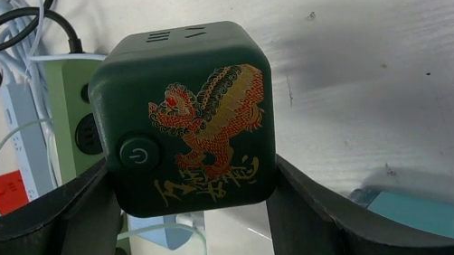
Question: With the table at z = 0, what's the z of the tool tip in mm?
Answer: The drop is 67 mm.

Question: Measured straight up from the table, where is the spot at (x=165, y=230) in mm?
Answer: It's 24 mm up.

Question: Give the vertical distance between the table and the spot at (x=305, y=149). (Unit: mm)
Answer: Its height is 0 mm.

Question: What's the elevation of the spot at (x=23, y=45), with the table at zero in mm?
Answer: Its height is 20 mm.

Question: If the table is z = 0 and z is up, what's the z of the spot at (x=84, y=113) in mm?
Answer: Its height is 30 mm.

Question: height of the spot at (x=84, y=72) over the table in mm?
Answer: Its height is 26 mm.

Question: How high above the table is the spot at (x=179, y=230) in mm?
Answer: Its height is 15 mm.

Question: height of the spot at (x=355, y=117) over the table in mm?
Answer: Its height is 0 mm.

